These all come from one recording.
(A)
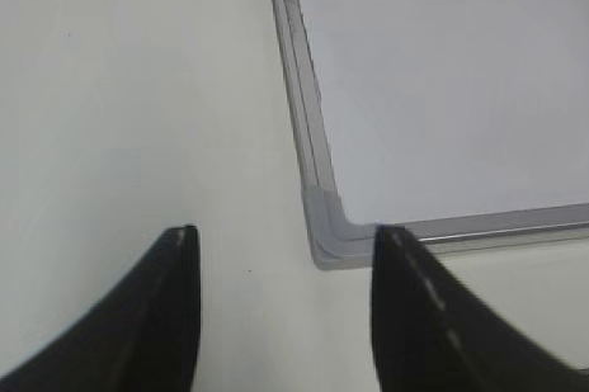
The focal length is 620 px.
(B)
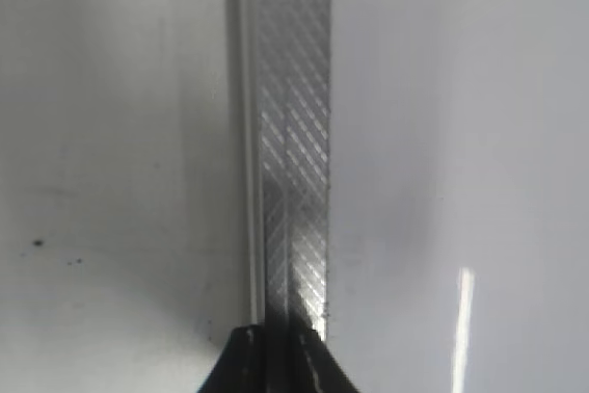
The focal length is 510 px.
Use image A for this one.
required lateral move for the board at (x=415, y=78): Right
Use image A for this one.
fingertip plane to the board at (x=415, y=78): 305 millimeters
